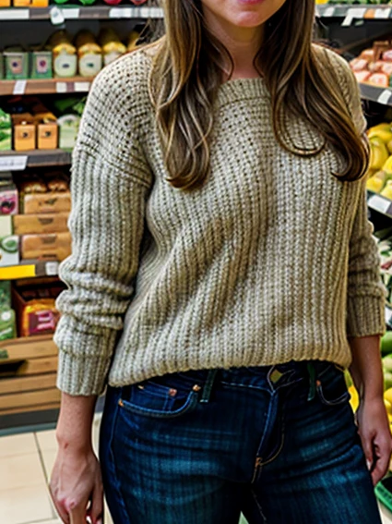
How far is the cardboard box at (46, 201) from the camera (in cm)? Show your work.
Edges: (21, 203), (70, 202)
Actual size ≈ 21.6 cm
Size in the image = √((70 - 21)² + (203 - 202)²) = 49 px
Focal length ≈ 840 px
Depth = focal length × actual size / size in the image = 840 × 21.6 / 49 = 370.3 cm
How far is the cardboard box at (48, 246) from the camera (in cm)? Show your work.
Edges: (20, 246), (70, 246)
Actual size ≈ 21.9 cm
Size in the image = 70 - 20 = 50 px
Depth = focal length × actual size / size in the image = 840 × 21.9 / 50 = 367.9 cm
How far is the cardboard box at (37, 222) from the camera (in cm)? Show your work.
Edges: (13, 225), (67, 222)
Actual size ≈ 23.8 cm
Size in the image = √((67 - 13)² + (225 - 222)²) = 54 px
Depth = focal length × actual size / size in the image = 840 × 23.8 / 54 = 370.2 cm
